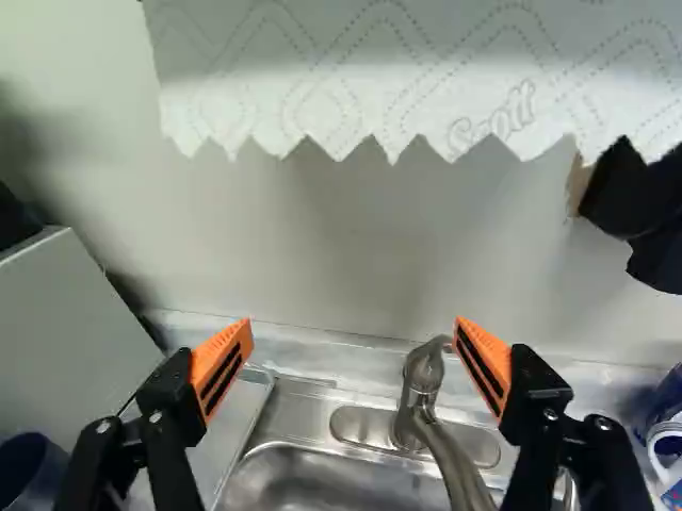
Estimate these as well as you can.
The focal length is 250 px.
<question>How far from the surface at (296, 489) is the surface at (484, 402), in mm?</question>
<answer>~337 millimeters</answer>
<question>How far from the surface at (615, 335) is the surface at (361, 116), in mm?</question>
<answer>~486 millimeters</answer>
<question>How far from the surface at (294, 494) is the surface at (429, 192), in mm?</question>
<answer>~482 millimeters</answer>
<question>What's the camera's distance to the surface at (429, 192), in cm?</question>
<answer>~29.1 centimeters</answer>
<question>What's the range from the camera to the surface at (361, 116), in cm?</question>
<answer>~9.1 centimeters</answer>
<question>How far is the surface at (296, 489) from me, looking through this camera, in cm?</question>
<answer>~39.2 centimeters</answer>
